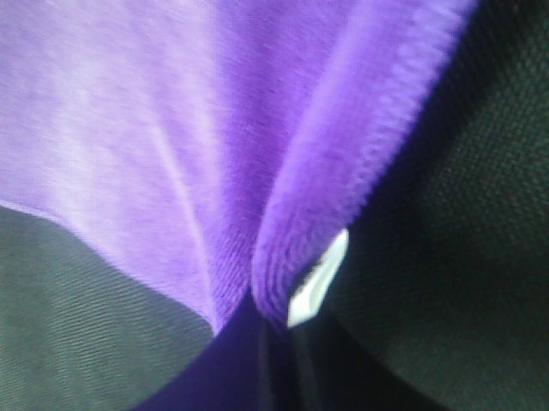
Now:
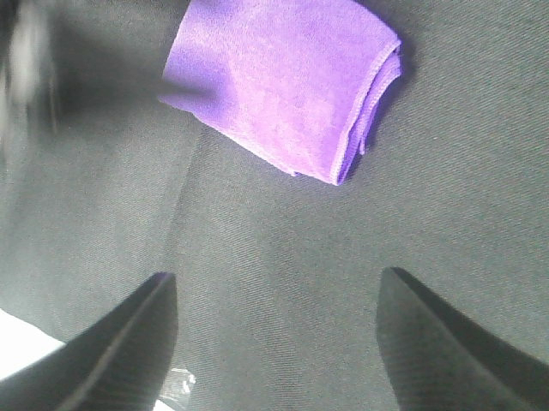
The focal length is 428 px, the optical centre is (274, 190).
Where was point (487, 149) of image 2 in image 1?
out of view
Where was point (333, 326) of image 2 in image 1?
out of view
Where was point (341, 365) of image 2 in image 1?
out of view
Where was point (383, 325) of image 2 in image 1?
on the gripper
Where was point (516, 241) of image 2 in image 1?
out of view
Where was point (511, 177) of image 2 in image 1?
out of view
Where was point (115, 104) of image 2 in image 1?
out of view
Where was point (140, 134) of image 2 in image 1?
out of view
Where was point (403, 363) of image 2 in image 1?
on the gripper
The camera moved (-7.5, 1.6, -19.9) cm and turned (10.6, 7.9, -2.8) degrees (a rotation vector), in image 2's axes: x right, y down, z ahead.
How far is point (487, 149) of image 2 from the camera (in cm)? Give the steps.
Match in image 1: out of view, so can't triangulate
Estimated depth ≈ 28.4 cm
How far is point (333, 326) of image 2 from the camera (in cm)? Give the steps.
Match in image 1: out of view, so can't triangulate
Estimated depth ≈ 33.6 cm
